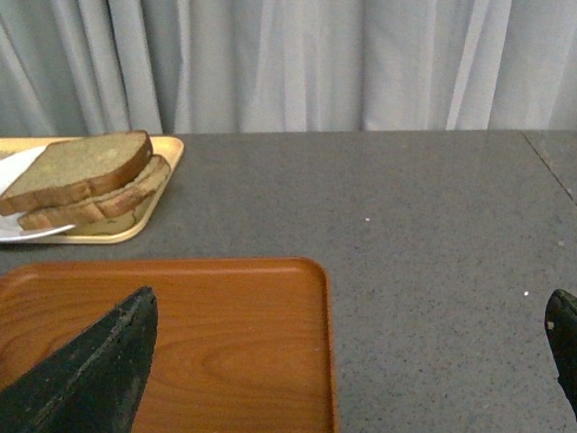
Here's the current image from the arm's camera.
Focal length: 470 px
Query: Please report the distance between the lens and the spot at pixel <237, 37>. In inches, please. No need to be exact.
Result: 24
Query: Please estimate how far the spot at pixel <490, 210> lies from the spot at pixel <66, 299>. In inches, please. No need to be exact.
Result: 17
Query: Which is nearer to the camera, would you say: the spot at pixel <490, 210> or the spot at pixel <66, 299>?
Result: spot at pixel <66, 299>
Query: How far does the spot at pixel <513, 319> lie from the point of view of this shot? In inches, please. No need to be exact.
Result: 15
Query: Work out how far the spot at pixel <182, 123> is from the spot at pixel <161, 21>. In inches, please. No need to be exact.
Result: 6
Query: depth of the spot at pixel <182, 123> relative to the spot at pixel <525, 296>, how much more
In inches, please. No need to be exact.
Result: 11
